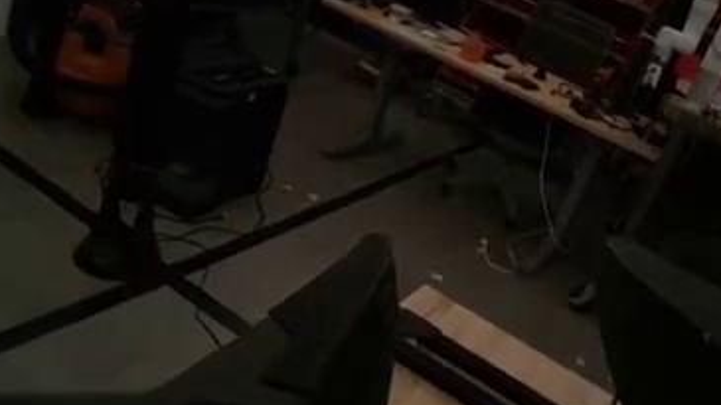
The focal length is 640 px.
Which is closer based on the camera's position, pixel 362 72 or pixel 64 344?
pixel 64 344

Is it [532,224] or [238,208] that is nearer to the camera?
[238,208]

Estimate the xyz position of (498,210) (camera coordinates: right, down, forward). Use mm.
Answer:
(784, 44, 3547)

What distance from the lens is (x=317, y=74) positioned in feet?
15.411

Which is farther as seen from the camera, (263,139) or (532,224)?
(532,224)

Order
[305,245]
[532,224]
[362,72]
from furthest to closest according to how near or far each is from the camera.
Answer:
[362,72]
[532,224]
[305,245]

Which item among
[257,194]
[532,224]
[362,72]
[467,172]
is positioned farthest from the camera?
[362,72]

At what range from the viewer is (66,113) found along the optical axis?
9.754 feet

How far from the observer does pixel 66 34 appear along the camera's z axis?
2865mm

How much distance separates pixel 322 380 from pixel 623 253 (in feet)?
0.175

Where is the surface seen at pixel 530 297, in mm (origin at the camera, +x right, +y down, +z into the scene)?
(761, 423, 2810)

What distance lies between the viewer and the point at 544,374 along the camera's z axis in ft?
2.831

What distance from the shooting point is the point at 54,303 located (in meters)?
2.009

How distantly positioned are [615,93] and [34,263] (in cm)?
256.4

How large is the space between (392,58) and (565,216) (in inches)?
52.00

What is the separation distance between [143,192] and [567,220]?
205.8 centimetres

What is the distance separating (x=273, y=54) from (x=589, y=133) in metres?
1.823

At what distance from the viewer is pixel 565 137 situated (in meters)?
3.300

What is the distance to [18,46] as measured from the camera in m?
3.373

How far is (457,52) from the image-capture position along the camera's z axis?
3.113 metres

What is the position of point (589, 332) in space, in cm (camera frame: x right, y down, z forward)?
(98.4, 56.1, 267.5)

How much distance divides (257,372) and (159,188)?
257.6cm

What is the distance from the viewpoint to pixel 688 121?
7.992ft
